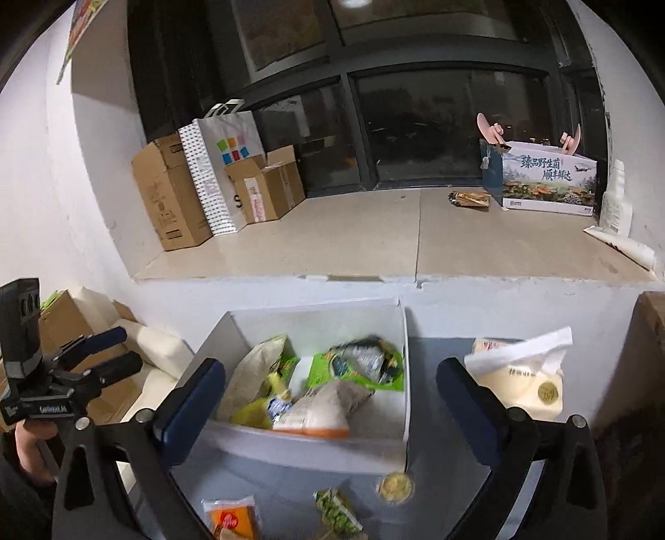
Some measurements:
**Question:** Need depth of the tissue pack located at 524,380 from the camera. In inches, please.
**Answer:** Approx. 8.3 inches

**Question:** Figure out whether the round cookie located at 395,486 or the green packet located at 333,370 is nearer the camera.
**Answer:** The round cookie

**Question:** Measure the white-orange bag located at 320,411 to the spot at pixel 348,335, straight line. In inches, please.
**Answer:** Approx. 6.8 inches

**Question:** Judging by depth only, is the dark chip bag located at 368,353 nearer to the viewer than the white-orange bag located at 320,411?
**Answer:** No

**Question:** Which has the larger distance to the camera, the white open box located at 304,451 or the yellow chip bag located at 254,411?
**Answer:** The yellow chip bag

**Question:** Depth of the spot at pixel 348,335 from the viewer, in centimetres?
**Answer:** Approx. 38.8 centimetres

